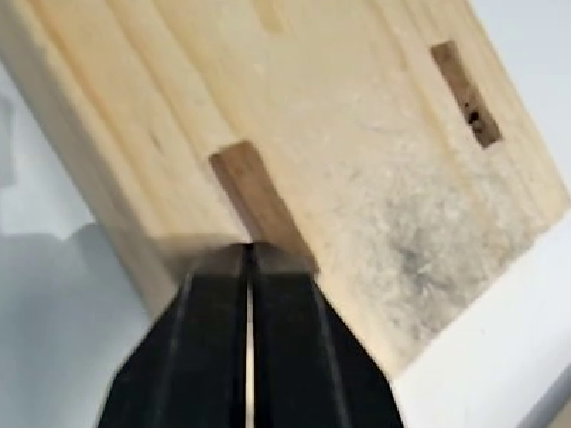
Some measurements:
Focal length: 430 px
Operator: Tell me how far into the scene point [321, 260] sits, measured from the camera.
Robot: The distance from the camera to point [321, 260] is 4.3 inches.
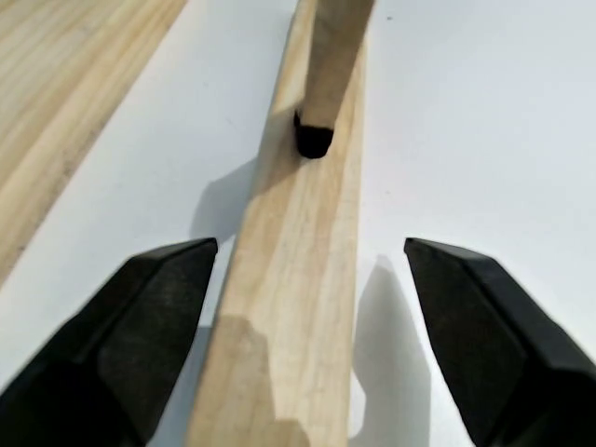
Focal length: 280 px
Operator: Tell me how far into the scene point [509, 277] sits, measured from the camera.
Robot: The distance from the camera to point [509, 277] is 2.5 inches.
